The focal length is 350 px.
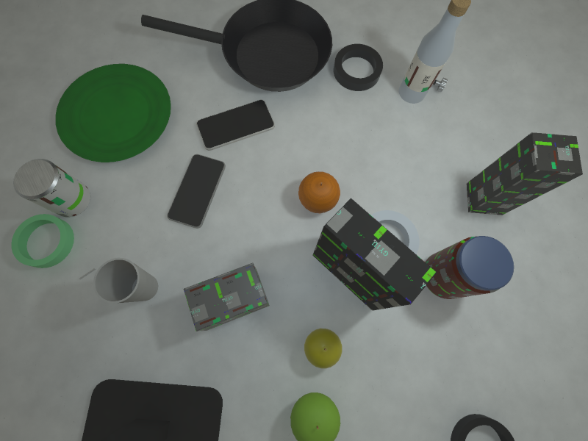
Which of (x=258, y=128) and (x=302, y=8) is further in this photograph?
(x=302, y=8)

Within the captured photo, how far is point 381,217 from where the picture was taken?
0.674 m

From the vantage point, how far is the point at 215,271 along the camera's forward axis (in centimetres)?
66.3

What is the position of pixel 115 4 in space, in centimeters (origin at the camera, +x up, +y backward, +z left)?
(51.2, -83.6, 42.3)

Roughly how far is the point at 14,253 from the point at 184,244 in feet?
0.987

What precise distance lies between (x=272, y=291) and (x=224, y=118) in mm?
375

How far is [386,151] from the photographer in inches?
29.19

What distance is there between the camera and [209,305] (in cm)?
56.6

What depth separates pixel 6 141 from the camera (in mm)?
729

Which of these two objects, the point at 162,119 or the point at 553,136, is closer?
the point at 553,136

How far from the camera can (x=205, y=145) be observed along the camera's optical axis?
0.727 m

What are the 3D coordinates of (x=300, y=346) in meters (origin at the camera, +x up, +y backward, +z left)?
(-0.225, -0.628, -0.012)

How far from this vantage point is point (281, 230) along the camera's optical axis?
688mm

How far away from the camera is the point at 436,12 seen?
33.49 inches

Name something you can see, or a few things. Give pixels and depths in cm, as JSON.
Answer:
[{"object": "jar", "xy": [470, 268], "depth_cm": 52.4}, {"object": "box", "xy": [370, 259], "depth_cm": 46.2}, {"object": "pan", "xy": [267, 42], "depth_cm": 80.9}]

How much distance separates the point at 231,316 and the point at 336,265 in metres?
0.190

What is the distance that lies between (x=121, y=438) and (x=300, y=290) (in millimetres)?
346
